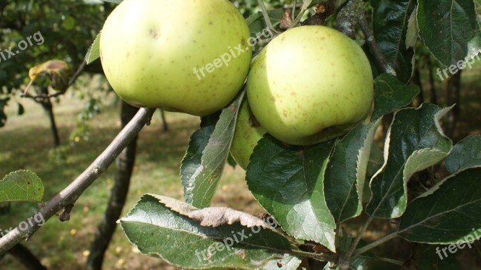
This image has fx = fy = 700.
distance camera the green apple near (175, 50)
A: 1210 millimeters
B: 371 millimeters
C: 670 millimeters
B
